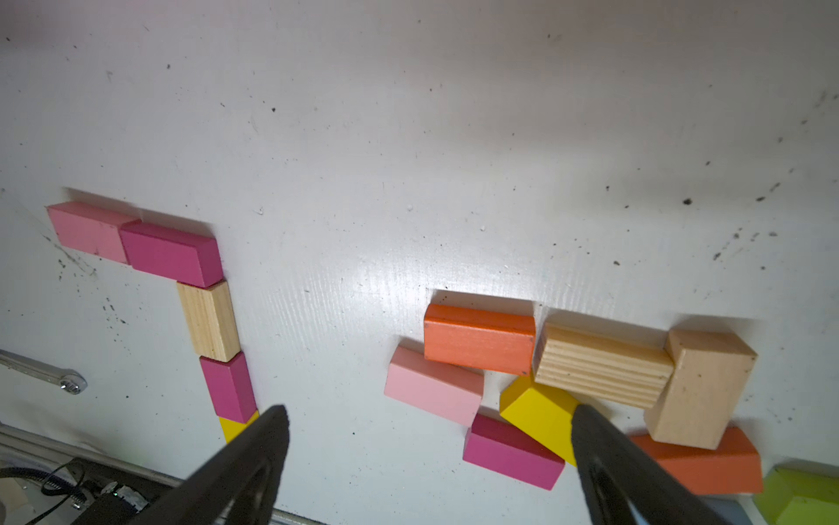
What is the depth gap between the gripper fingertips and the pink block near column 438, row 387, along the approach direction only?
roughly 6.5 cm
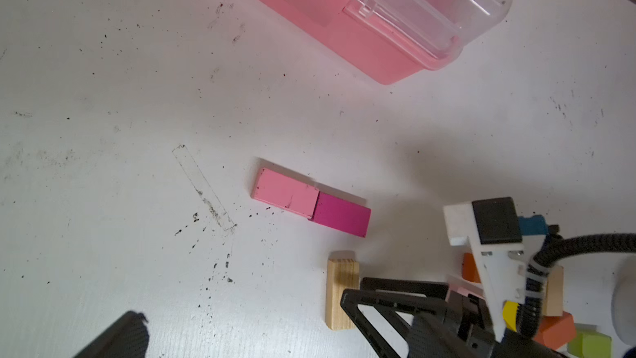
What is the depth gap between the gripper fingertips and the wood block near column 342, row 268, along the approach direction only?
roughly 13.7 cm
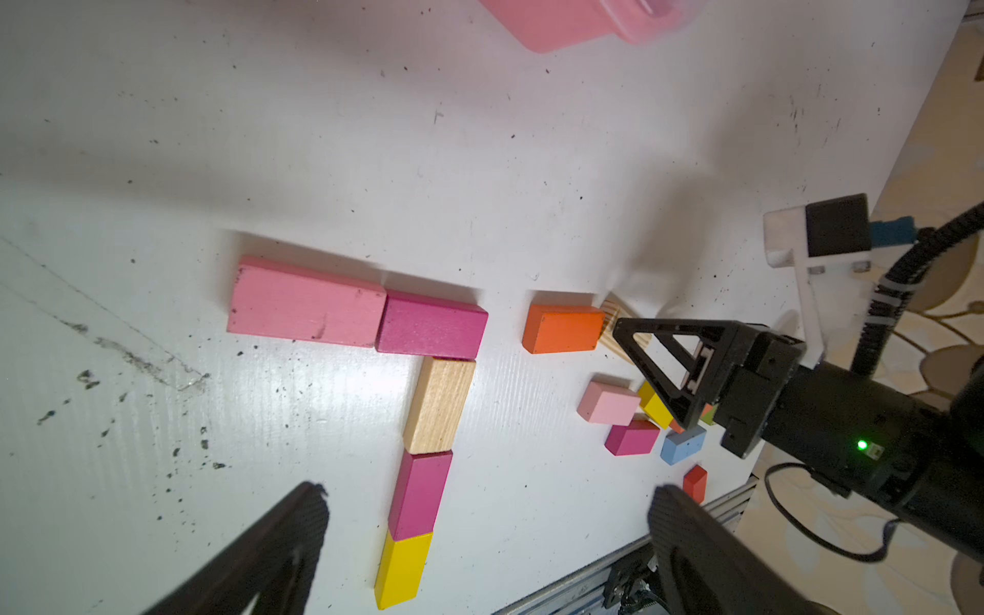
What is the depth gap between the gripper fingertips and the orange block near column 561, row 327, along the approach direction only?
roughly 14.2 cm
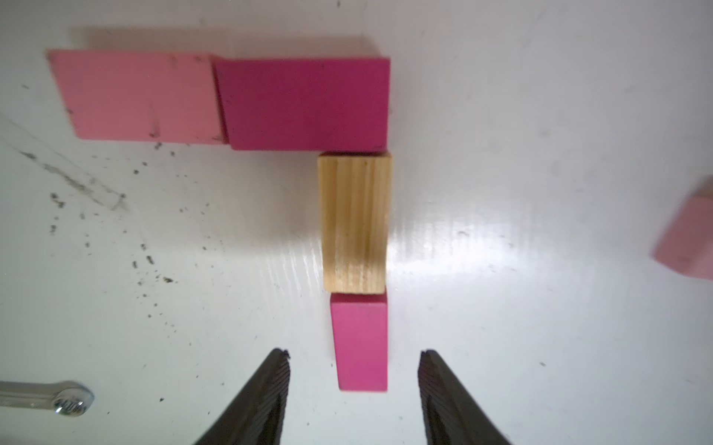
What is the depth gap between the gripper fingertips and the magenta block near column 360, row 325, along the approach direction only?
roughly 2.8 cm
